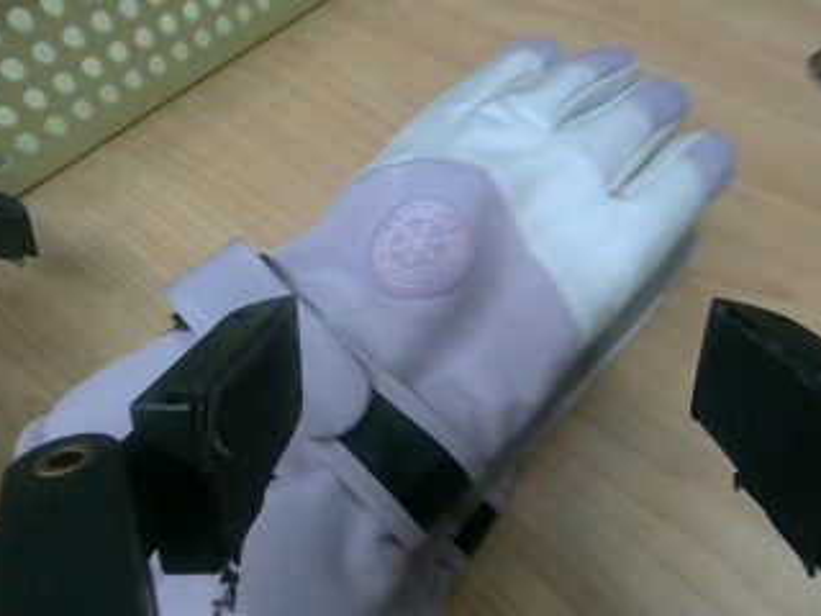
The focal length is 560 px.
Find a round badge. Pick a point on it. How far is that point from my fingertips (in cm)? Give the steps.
Where the fingertips would meet: at (487, 340), depth: about 11.2 cm
Round badge: at (422, 242), depth: about 15.0 cm
Ahead = object depth - fingertip depth = 15.0 - 11.2 = 3.8 cm
Right of the fingertips: about -1.4 cm
Down from the fingertips: about -2.4 cm
Total distance = sqrt(ahead^2 + right^2 + down^2) = sqrt(3.8^2 + (-1.4)^2 + (-2.4)^2) = 4.7 cm
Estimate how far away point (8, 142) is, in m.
0.247
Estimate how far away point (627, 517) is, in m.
0.183
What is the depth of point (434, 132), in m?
0.183
